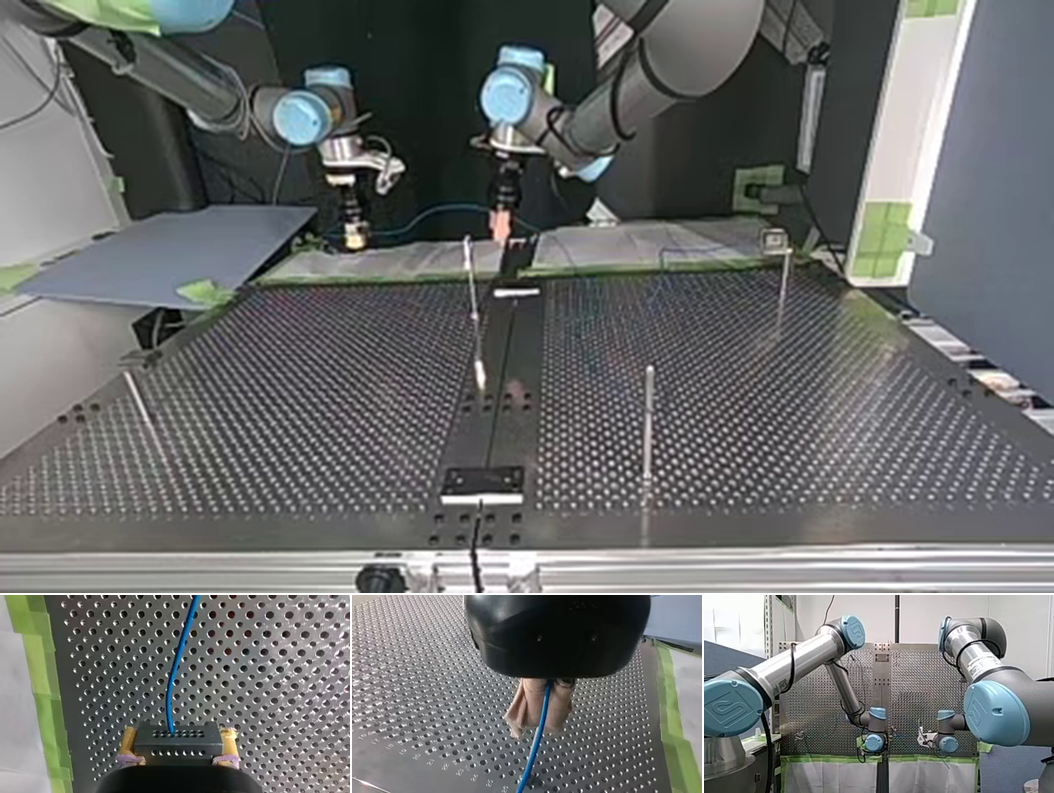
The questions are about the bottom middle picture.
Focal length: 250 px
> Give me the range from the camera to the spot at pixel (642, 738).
approx. 42.8 centimetres
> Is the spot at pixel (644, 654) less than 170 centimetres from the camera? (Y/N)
Y
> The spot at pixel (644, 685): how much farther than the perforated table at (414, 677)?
approx. 11.4 centimetres
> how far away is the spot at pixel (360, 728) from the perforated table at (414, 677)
approx. 14.0 centimetres
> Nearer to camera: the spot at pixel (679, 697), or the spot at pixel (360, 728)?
the spot at pixel (360, 728)
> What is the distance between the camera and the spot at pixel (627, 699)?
approx. 51.1 centimetres
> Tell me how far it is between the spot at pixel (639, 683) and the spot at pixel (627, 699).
approx. 8.3 centimetres
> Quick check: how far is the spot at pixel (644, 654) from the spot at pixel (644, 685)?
approx. 17.3 centimetres
